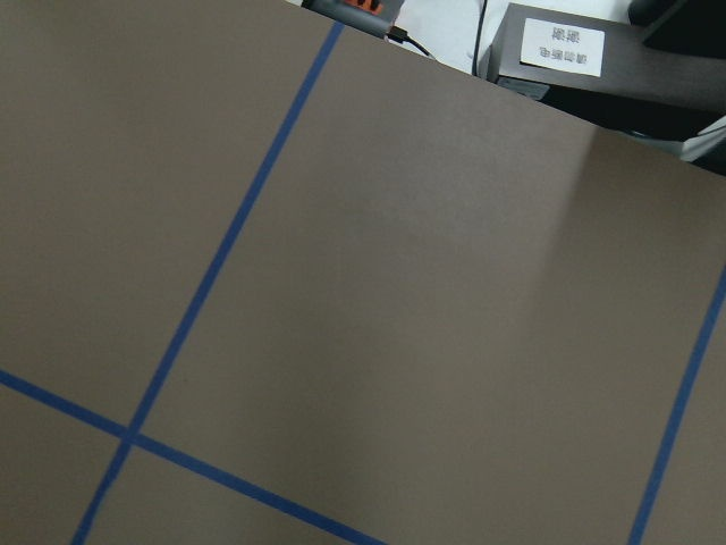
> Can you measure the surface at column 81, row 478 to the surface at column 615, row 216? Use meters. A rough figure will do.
0.49 m
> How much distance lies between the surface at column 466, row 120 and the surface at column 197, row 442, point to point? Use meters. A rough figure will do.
0.35 m
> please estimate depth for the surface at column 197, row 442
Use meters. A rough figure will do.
0.42 m
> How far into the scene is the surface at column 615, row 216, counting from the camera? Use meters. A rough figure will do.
0.45 m
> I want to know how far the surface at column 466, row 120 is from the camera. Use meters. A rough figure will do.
0.47 m
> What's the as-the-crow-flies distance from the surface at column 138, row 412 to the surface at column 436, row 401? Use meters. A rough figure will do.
0.24 m
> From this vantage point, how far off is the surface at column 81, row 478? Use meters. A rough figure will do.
0.41 m
